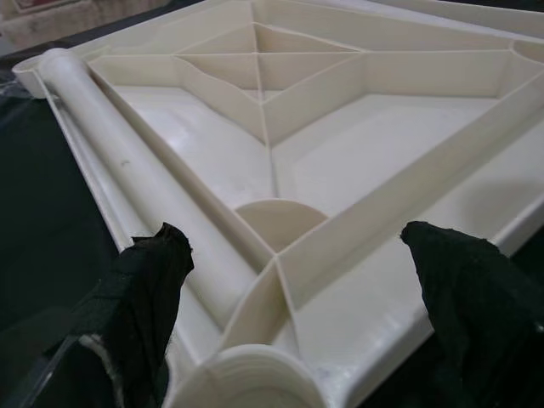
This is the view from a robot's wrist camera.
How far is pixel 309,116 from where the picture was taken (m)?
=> 0.257 m.
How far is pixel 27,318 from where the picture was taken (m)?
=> 0.181 m.
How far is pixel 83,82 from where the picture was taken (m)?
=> 0.322 m.
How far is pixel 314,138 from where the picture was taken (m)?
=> 0.245 m.
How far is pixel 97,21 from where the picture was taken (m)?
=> 0.921 m.
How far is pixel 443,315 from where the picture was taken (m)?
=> 0.083 m.
